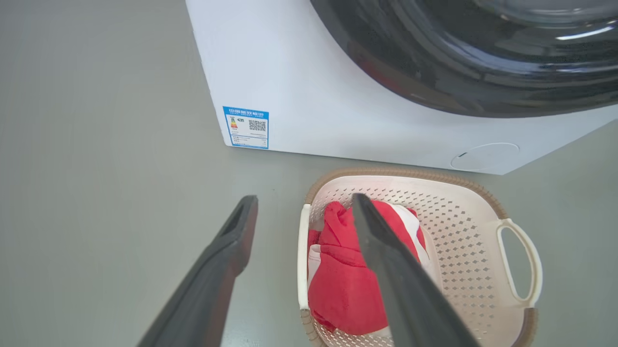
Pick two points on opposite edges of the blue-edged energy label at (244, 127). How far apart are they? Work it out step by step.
Physical size ≈ 7.5 cm
Opposite edges: (227, 126), (269, 130)
Size in pixels = √((269 − 227)² + (130 − 126)²) = 42 px
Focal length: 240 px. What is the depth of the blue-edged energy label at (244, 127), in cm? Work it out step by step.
Depth = focal length × physical size ÷ size in pixels = 240 × 7.5 ÷ 42 = 42.9 cm
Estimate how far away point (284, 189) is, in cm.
47.8
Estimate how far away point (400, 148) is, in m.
0.42
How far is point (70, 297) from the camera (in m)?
0.35
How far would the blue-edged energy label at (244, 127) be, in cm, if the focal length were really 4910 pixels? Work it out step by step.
Depth = focal length × physical size ÷ size in pixels = 4910 × 7.5 ÷ 42 = 876.8 cm
